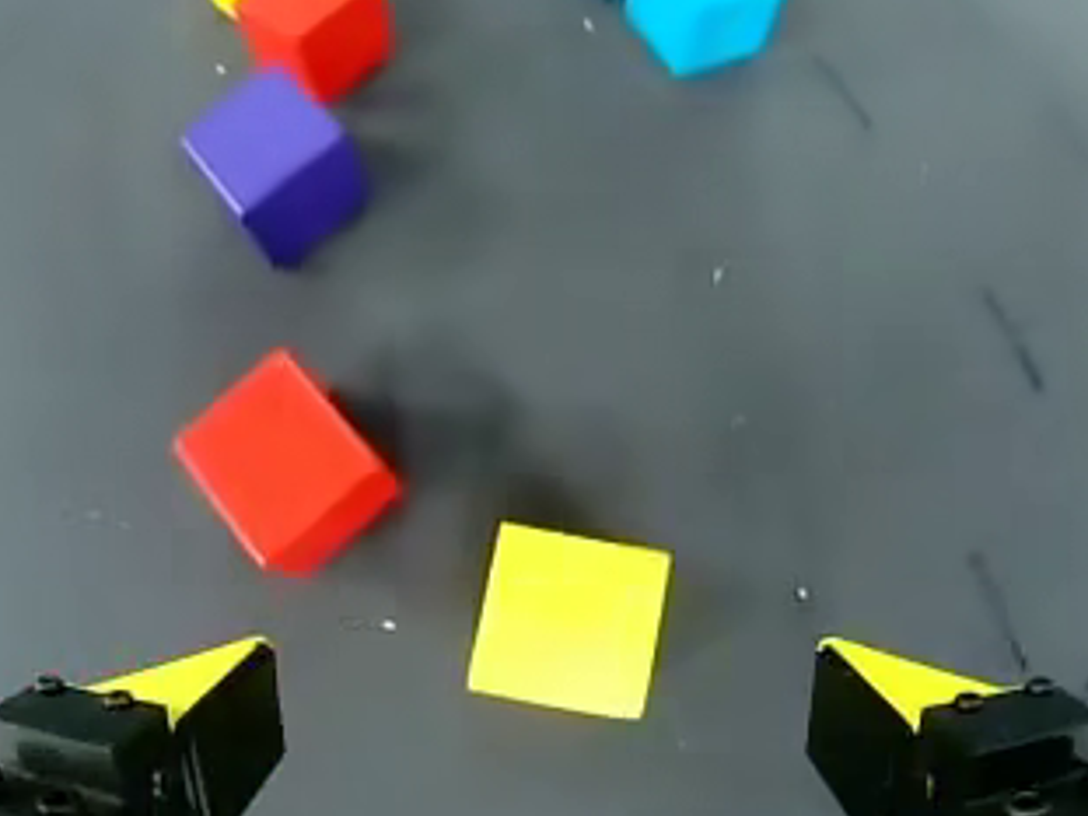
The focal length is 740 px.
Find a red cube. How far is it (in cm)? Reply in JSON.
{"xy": [274, 453], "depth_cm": 12.6}
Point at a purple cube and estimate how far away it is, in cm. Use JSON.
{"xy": [274, 152], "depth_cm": 14.5}
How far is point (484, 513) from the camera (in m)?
0.156
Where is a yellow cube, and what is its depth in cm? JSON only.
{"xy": [568, 618], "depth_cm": 12.0}
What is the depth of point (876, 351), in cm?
17.2
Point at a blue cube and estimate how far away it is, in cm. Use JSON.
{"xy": [701, 5], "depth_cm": 16.7}
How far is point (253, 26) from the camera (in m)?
0.163
